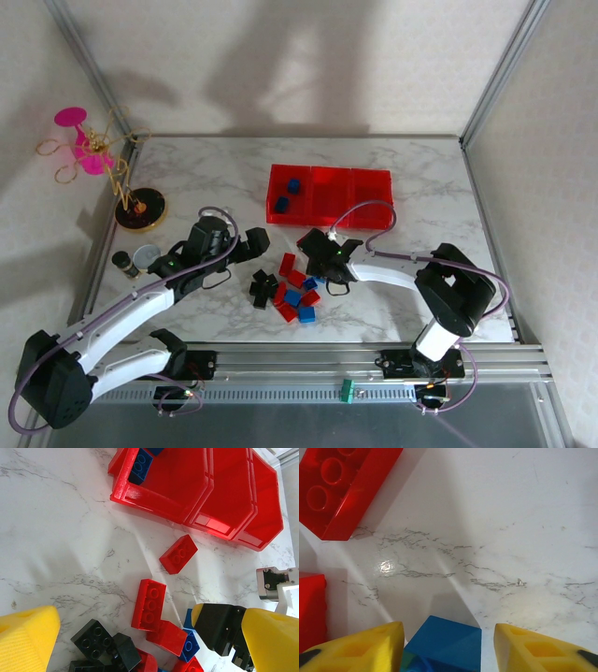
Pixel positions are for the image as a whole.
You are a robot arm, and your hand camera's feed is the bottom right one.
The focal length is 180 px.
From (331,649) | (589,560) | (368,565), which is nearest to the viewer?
(331,649)

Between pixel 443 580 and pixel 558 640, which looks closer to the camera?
pixel 558 640

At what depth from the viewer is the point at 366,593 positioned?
0.385 feet

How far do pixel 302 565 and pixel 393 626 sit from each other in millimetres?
91

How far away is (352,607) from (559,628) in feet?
0.410

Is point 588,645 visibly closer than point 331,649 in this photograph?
No

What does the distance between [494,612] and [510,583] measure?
0.019m

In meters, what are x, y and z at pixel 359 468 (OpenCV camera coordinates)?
(-0.042, -0.044, 0.086)

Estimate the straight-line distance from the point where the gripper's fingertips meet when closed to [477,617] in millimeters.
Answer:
20

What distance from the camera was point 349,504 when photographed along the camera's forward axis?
9.3 cm

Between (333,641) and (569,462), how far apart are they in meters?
0.132

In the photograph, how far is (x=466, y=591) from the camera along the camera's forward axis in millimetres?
105

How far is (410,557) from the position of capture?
0.110m

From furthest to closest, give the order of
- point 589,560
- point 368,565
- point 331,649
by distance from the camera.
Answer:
1. point 368,565
2. point 589,560
3. point 331,649

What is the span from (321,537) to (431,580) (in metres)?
0.062

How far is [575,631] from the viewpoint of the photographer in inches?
3.77

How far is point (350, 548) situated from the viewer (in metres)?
0.117

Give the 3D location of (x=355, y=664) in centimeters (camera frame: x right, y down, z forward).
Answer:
(-2.9, 3.2, 5.6)

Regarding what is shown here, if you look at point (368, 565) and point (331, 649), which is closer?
point (331, 649)

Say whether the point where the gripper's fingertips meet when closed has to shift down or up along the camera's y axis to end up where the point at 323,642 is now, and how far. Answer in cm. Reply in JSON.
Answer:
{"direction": "down", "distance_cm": 1.9}

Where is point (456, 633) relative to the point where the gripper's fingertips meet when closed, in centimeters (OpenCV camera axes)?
(0.3, 0.1, 0.2)

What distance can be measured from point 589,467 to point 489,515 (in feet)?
0.171

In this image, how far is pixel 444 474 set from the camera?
10.2 centimetres

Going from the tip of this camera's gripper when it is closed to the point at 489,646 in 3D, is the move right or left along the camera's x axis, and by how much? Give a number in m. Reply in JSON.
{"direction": "right", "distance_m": 0.023}

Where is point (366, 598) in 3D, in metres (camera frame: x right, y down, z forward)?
(-0.053, 0.024, 0.118)

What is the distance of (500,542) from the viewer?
9.9cm

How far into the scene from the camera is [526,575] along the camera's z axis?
98mm
